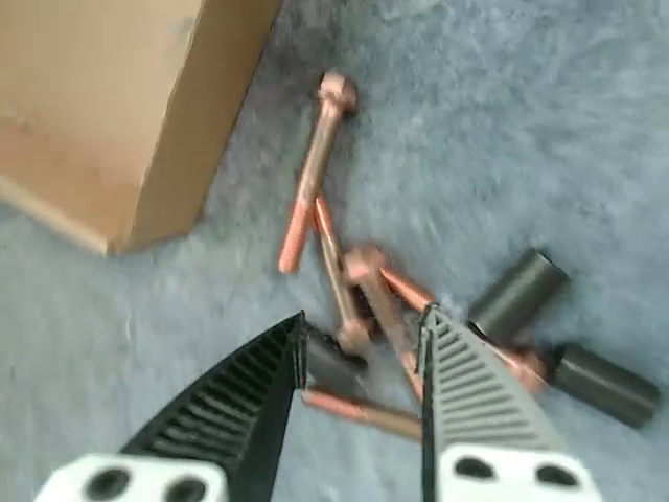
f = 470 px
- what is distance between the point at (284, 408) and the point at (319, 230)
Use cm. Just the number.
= 8.9
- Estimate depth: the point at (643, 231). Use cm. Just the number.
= 16.3
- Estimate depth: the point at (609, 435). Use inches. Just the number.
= 7.1
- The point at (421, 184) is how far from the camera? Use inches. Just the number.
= 7.1
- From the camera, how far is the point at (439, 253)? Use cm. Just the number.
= 18.3
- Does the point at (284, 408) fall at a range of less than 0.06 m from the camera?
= No.
